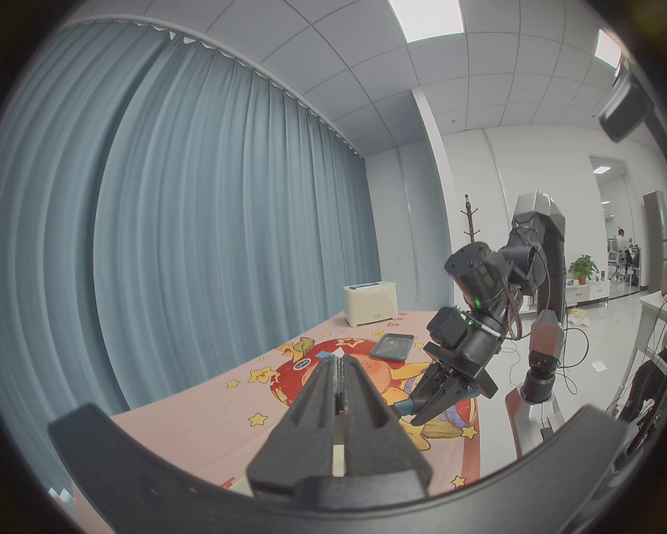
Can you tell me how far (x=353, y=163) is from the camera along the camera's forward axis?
2.60 metres

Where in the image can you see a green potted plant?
[583,265]

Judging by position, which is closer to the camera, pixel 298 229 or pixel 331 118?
pixel 298 229

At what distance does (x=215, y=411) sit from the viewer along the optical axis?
267 mm

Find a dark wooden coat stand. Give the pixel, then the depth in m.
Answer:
(471, 231), 2.068 m

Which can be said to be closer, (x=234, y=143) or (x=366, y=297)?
(x=366, y=297)

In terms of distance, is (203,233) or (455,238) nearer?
(203,233)

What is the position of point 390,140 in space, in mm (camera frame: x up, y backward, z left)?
(2071, -2557, -939)

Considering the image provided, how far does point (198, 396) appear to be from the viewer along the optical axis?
30.2 cm

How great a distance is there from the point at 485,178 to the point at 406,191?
1.26m

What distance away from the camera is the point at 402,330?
0.63 meters

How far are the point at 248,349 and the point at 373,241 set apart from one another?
2466 mm

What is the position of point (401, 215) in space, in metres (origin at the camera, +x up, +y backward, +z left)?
(0.821, -2.834, -1.124)

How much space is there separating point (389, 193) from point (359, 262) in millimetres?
1481

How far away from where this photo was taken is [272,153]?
118.3 centimetres

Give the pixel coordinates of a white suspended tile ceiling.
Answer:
[485, 63]

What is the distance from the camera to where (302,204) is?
4.780 ft

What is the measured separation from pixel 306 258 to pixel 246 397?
118.0 centimetres

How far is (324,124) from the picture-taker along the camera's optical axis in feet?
6.53

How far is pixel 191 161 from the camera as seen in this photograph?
711mm
